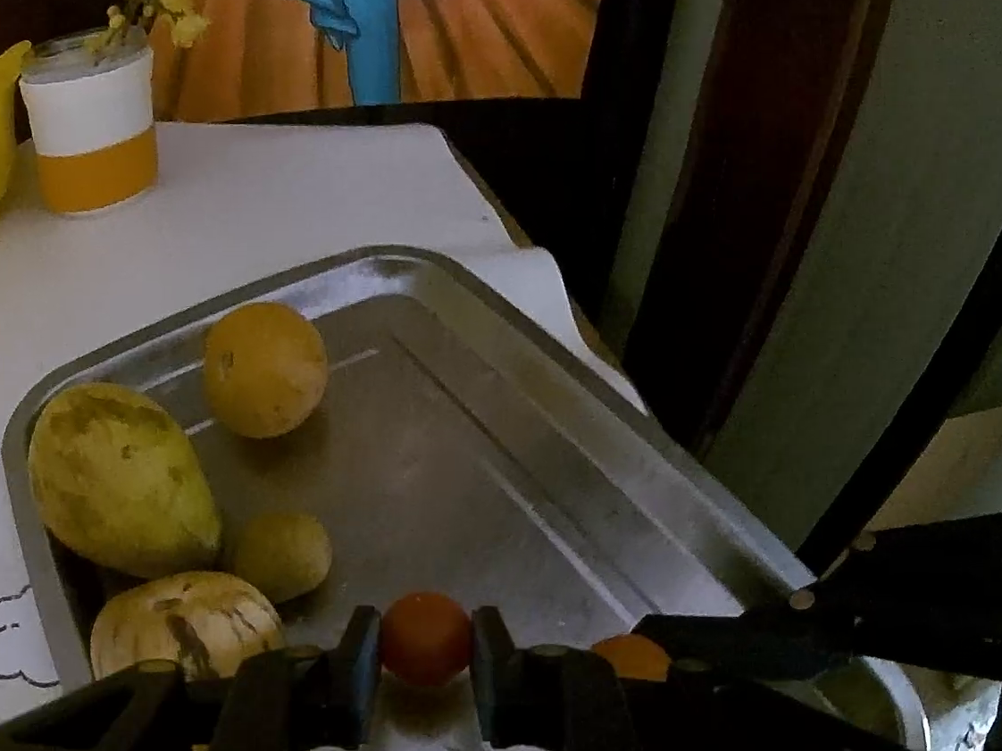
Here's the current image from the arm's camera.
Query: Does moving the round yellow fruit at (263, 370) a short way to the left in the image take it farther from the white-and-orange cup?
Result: No
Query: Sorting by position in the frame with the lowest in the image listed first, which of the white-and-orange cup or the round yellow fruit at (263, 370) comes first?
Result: The round yellow fruit
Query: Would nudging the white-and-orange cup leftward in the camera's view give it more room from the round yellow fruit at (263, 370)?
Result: Yes
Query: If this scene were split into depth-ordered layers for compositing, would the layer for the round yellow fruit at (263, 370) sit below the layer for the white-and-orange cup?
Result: No
